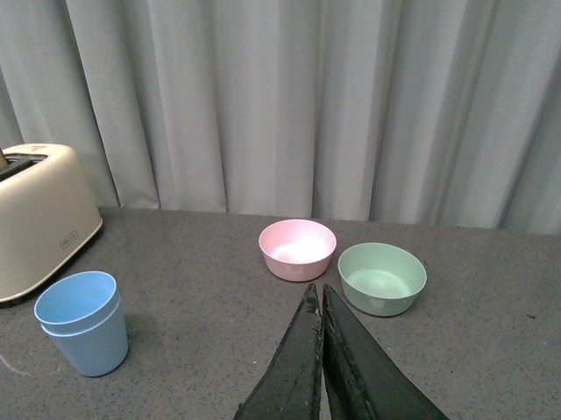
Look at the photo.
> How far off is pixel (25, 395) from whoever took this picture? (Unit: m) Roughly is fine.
Approx. 0.37 m.
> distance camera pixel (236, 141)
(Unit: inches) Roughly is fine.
Approx. 25 in.
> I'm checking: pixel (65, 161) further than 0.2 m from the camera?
Yes.
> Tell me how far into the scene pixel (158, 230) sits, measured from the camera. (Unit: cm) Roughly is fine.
Approx. 65 cm.
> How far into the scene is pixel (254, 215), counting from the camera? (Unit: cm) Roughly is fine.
Approx. 69 cm.
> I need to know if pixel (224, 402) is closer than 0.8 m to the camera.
Yes.
